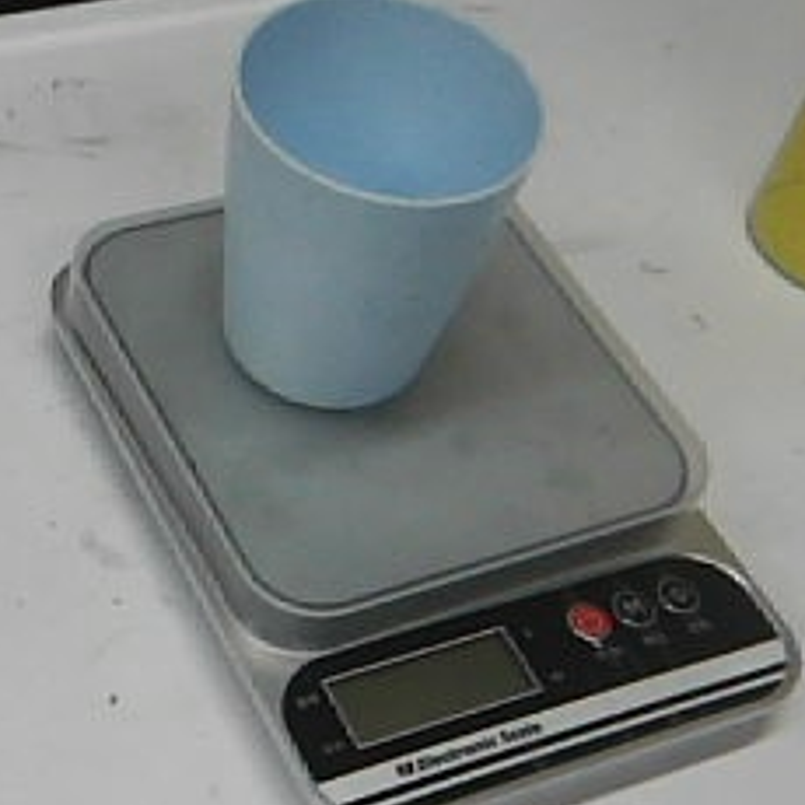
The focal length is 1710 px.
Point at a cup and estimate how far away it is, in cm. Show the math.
Pixel: (386, 127)
Endpoints: (259, 378), (433, 8)
Size in pixels = √((433 - 259)² + (378 - 8)²) = 409 px
Actual size ≈ 10.0 cm
Distance from the camera = focal length · actual size / size in pixels = 1710 · 10.0 / 409 = 41.8 cm
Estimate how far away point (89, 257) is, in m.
0.481
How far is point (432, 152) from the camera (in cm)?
44.4
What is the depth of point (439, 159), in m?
0.443
